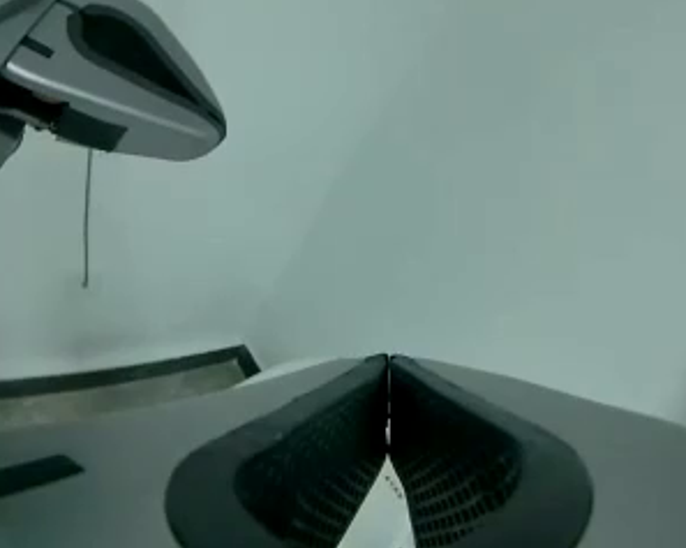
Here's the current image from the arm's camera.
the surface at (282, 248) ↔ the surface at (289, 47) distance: 59.2cm
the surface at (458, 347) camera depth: 82.2cm
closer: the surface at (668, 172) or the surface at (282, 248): The surface at (668, 172)
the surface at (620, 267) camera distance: 58.4cm
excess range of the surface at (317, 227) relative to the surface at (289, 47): 46.6cm
